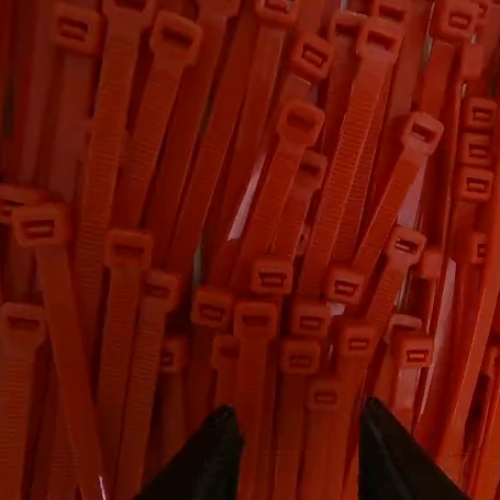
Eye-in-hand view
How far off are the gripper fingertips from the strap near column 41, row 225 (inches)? about 2.6 inches
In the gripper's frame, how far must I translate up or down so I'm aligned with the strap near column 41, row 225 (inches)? 1.7 inches up
